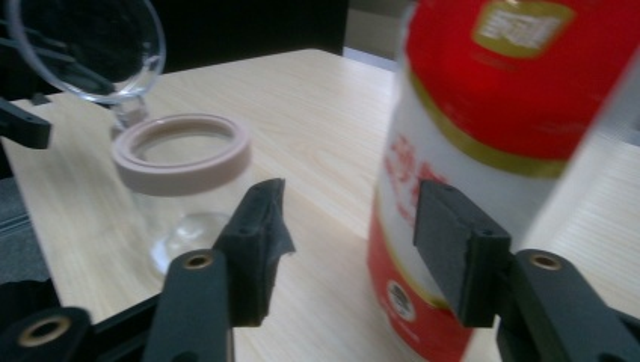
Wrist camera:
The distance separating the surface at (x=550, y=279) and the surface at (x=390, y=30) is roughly 164.7 cm.
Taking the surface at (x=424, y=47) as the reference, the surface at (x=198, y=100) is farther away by 36.7 cm.
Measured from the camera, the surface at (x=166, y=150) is 20.6 cm away.
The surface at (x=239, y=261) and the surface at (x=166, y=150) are 16.1 cm apart.
